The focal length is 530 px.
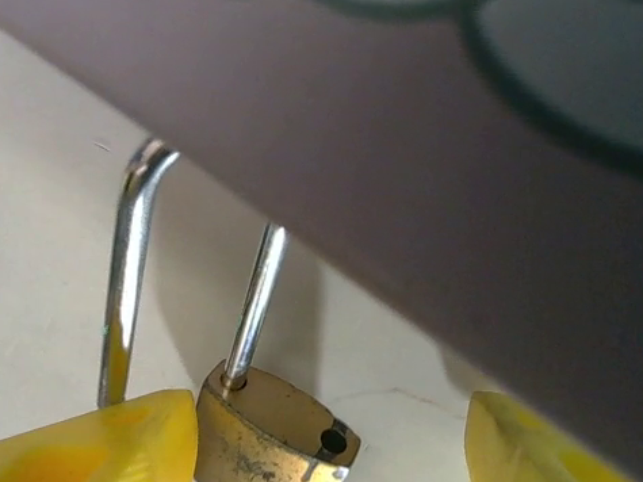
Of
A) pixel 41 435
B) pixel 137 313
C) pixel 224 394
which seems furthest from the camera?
pixel 137 313

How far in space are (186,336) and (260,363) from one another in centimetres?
1.8

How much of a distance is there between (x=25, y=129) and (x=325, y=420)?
9.7cm

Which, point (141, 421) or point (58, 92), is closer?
point (141, 421)

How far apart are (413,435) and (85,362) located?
0.258 ft

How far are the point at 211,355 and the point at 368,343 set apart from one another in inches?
1.39

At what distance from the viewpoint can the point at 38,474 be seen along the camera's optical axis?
7.2cm

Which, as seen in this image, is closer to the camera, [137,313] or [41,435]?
[41,435]

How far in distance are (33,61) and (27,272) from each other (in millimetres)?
51

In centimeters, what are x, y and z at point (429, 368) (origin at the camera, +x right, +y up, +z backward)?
(2.0, -2.4, -10.0)

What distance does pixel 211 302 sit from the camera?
0.374ft

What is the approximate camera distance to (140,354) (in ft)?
0.40

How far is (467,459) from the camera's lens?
0.311ft

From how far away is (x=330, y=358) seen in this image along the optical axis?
0.11 m

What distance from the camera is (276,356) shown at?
4.35 inches

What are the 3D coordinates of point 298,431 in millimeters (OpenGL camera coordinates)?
(-4, -34, -96)

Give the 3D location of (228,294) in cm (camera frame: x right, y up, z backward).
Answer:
(-2.0, -1.1, -11.3)

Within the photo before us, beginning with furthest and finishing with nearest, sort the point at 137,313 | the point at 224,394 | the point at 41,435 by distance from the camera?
the point at 137,313 → the point at 224,394 → the point at 41,435

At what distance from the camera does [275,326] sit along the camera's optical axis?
11.0 centimetres

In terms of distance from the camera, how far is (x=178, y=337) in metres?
0.12

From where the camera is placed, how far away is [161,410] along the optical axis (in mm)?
82

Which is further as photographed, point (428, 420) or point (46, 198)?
point (46, 198)
